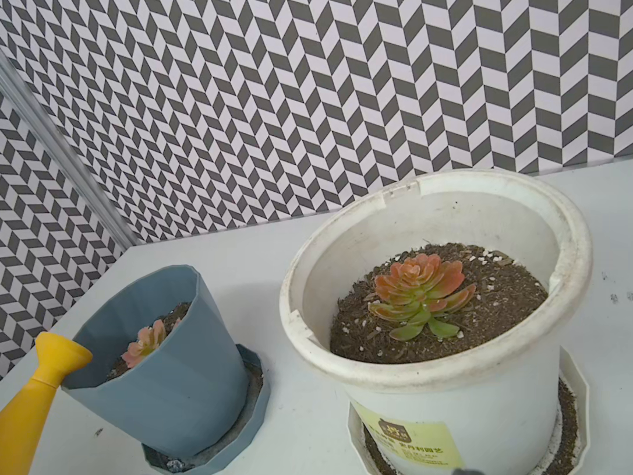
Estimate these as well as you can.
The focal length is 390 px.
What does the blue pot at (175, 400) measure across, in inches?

Approximately 6.3 inches.

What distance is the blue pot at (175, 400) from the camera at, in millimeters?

Approximately 299 millimeters.

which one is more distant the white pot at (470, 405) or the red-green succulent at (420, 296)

The red-green succulent.

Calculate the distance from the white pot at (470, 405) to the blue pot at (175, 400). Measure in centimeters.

Approximately 20.8 centimeters.

